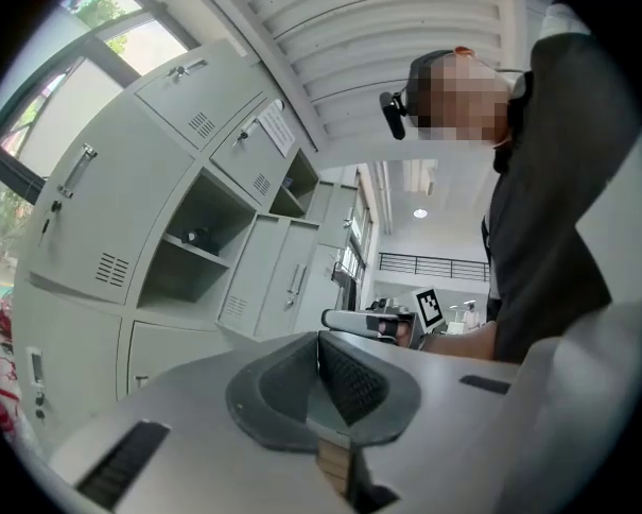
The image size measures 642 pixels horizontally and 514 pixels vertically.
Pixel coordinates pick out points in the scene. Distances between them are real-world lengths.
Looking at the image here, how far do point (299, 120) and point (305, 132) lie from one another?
0.471 ft

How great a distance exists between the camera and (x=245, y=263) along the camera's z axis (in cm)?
53.1

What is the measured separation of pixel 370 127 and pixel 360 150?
0.305m

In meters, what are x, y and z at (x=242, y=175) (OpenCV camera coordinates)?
(-0.276, -0.288, 0.497)

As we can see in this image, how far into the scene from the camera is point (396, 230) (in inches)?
261.03

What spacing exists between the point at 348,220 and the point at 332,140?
59.88 inches

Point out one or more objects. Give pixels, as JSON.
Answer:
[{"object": "umbrella", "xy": [195, 237]}]

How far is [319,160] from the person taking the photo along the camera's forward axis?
71.63 inches

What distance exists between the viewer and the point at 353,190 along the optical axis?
3.108ft

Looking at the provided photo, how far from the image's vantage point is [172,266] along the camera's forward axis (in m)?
0.609

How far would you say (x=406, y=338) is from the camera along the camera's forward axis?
199 mm

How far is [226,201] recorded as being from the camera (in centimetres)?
54.1

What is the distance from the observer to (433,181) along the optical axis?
4172 millimetres

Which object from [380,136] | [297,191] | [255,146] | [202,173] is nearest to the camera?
[202,173]

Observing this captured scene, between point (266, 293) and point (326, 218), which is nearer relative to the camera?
point (266, 293)

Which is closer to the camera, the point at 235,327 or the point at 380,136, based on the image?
the point at 235,327

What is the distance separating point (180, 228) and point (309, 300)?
2.503 ft

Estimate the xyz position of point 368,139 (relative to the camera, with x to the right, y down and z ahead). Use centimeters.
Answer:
(53.2, -130.5, 151.3)
